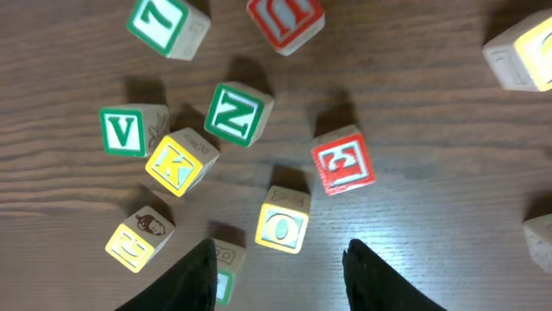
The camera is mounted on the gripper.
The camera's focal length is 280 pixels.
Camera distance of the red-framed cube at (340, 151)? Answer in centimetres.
The red-framed cube at (340, 151) sits about 15.6cm away.

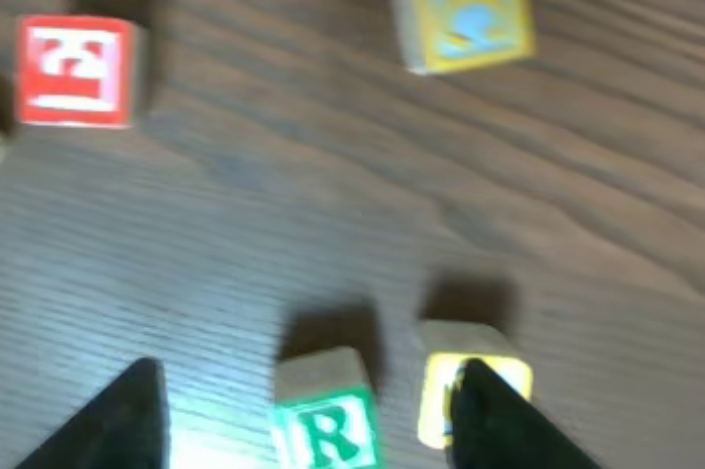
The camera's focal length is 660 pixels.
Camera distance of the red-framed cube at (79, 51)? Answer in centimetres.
The red-framed cube at (79, 51) sits about 18.1cm away.

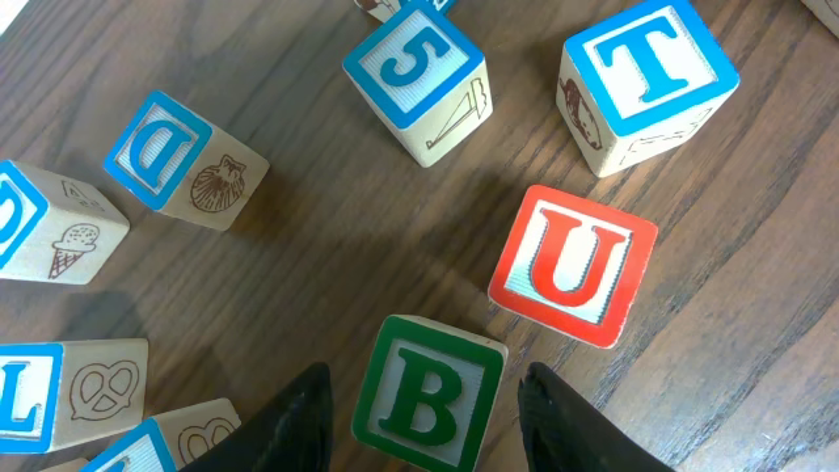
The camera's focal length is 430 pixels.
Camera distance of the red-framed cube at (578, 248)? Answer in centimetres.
The red-framed cube at (578, 248) sits about 9.6cm away.

